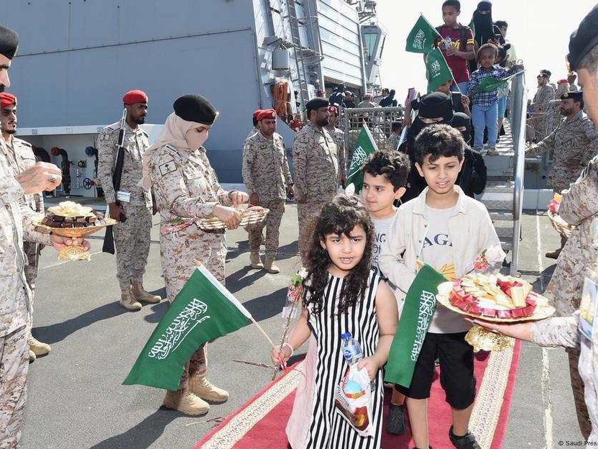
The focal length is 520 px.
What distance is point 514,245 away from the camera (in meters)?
5.79

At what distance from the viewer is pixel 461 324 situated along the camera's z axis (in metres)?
2.96

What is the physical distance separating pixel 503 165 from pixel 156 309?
5.08 m

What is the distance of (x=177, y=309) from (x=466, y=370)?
1622mm

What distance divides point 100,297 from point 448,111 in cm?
449

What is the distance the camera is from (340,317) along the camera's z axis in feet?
8.30

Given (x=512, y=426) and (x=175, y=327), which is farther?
(x=512, y=426)

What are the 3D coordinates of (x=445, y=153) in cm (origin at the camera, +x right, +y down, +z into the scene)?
(83, -40, 302)

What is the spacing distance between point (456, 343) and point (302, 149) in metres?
4.58

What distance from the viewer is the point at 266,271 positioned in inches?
294

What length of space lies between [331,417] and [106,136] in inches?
169

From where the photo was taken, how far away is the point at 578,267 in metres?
2.65

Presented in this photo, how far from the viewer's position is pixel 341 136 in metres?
9.11

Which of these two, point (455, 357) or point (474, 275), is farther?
point (455, 357)

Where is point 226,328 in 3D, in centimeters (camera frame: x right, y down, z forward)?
(-37, 53, 263)

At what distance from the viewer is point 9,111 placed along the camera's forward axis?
477 centimetres

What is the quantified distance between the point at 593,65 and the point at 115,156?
16.8ft

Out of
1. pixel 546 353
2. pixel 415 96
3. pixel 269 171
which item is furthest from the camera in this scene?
pixel 415 96

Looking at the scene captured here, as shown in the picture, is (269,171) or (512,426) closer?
(512,426)

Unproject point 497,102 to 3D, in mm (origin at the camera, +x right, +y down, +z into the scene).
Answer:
(2822, -1740, 7646)

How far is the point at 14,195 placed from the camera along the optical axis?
2.04m

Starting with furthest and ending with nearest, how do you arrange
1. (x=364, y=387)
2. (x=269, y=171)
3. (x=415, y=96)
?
(x=415, y=96), (x=269, y=171), (x=364, y=387)

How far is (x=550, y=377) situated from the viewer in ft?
14.0
